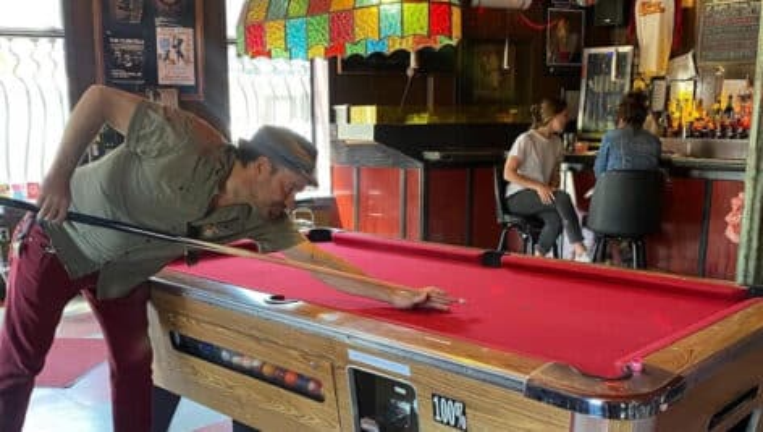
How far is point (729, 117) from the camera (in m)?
6.307
